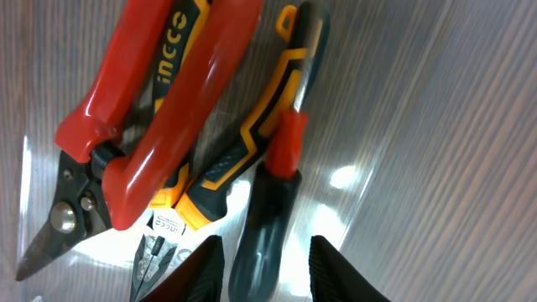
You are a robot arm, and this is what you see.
Tell me the distance from the viewpoint to the red handle seen at (137, 173). Measure in centimetres. Return JSON.
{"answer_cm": 9.6}
Tell me the distance from the viewpoint to the screwdriver seen at (278, 176). Measure in centimetres. Return JSON.
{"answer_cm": 10.4}
Sideways and up-down adjustment to point the claw at the screwdriver seen at (278, 176) in centimetres? Return JSON. Positive means right and up.
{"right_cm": 0.4, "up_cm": 1.8}
what correction lines the end effector up with the red handle seen at (137, 173)? horizontal and vertical
Measure in centimetres. Return JSON. Positive means right and up.
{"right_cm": -4.6, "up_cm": 2.3}
